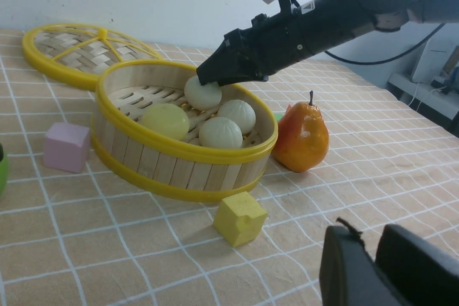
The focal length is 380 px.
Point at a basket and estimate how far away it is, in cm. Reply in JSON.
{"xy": [186, 171], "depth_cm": 38.4}
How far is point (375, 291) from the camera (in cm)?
8.5
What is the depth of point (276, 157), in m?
0.521
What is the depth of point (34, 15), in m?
0.642
